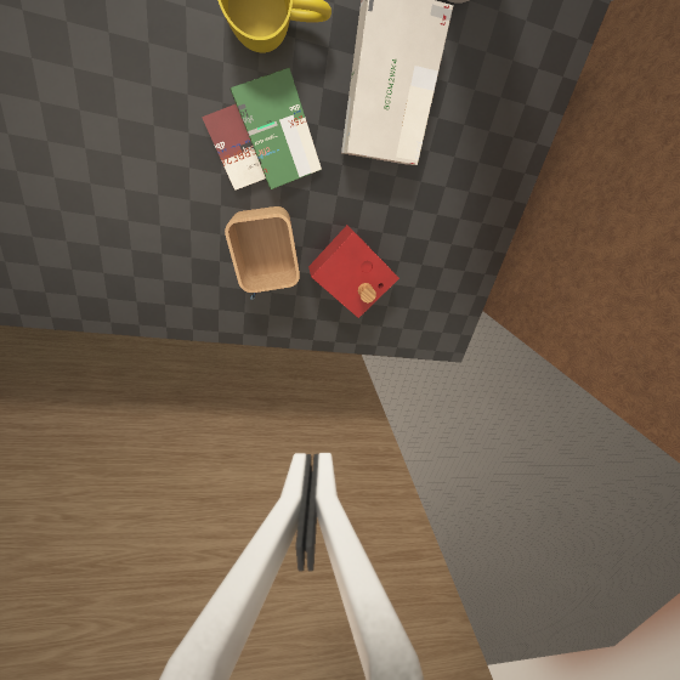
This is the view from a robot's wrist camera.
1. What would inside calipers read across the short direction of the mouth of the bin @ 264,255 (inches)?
2.9 inches.
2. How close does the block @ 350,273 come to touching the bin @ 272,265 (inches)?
0.7 inches.
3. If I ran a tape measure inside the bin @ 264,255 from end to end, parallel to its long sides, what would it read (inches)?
3.4 inches.
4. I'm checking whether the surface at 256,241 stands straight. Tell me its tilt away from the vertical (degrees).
90°.
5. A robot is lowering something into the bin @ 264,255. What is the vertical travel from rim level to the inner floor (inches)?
2.4 inches.
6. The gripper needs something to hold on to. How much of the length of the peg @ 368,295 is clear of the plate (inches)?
0.8 inches.
